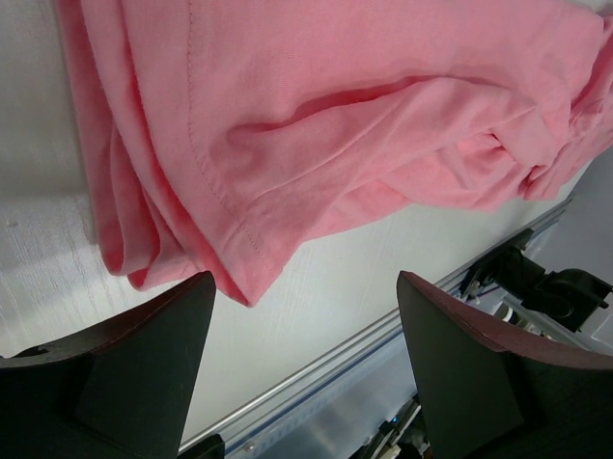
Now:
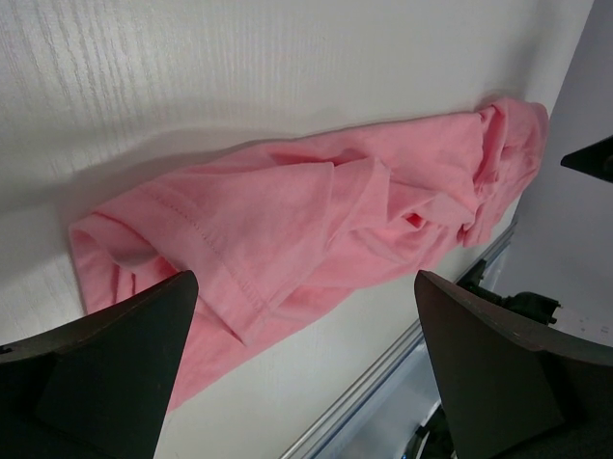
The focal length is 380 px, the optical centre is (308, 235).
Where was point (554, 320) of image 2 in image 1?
[606, 305]
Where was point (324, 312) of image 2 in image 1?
[372, 218]
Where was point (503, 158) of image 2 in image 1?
[611, 89]
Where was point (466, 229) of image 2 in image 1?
[534, 178]
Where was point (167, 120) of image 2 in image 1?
out of view
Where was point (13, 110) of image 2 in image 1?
out of view
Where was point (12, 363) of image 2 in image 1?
on the gripper
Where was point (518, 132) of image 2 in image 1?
out of view
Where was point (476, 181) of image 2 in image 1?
[573, 109]
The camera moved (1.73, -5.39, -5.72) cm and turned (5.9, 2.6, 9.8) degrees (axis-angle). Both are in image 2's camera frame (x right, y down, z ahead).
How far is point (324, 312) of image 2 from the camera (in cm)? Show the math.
Same point in image 1: (372, 218)
Lens distortion: small
Without the rotation = (372, 218) rotated by (-5.9, -2.6, -9.8) degrees = (354, 248)
Shift in y = 248 - 312 = -64 px
Pixels from centre = 248 - 235 = 13 px
Depth = (focal length * move down - pixels from centre * move ahead) / shift = (380 * (-5.39) - 13 * (-5.72)) / (-64) = (-2048.2 - (-74.36)) / (-64) = -1973.84 / (-64) = 30.8 cm
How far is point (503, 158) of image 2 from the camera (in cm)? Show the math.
Same point in image 1: (611, 89)
Lens distortion: small
Without the rotation = (611, 89) rotated by (-5.9, -2.6, -9.8) degrees = (549, 92)
Shift in y = 92 - 158 = -66 px
Pixels from centre = 92 - 235 = -143 px
Depth = (focal length * move down - pixels from centre * move ahead) / shift = (380 * (-5.39) - (-143) * (-5.72)) / (-66) = (-2048.2 - 817.96) / (-66) = -2866.16 / (-66) = 43.4 cm
